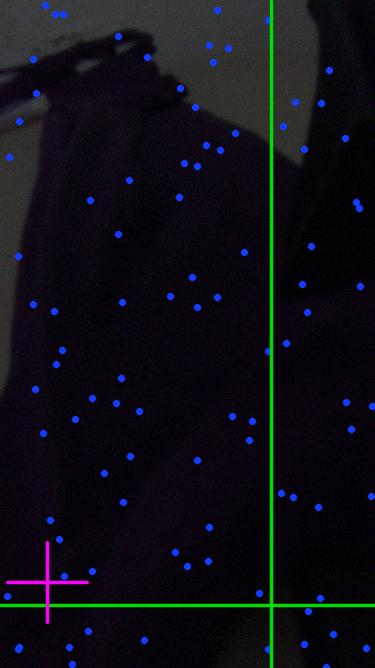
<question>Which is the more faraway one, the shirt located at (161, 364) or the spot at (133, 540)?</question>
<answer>shirt located at (161, 364)</answer>
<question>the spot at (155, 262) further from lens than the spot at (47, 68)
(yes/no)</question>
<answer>no</answer>
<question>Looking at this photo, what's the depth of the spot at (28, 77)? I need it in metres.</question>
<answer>0.534</answer>
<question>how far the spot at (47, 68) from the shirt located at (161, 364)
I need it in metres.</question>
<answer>0.636</answer>
